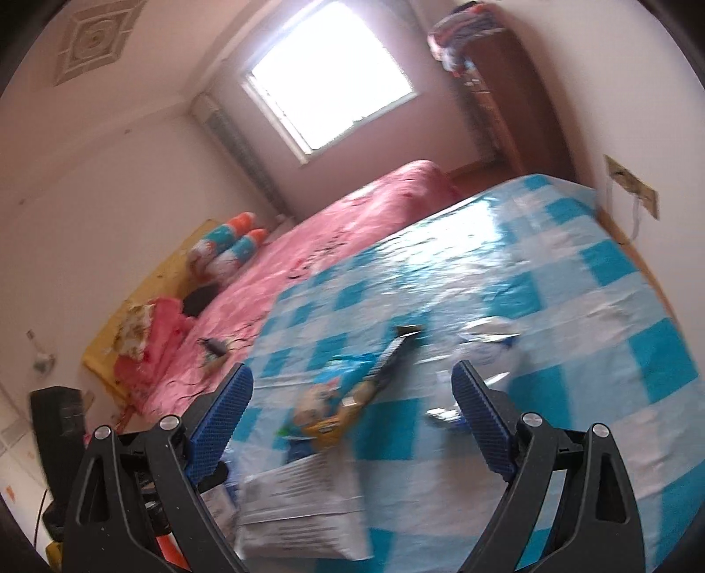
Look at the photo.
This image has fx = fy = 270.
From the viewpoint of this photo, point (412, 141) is 223 cm away.
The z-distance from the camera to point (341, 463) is 17 cm.
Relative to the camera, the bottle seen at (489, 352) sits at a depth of 17 cm.
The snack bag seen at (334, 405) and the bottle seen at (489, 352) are 13 cm apart.
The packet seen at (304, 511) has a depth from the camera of 15 cm.
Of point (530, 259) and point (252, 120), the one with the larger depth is point (252, 120).
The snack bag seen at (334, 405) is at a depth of 22 cm.
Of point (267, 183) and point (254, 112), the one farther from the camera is point (267, 183).
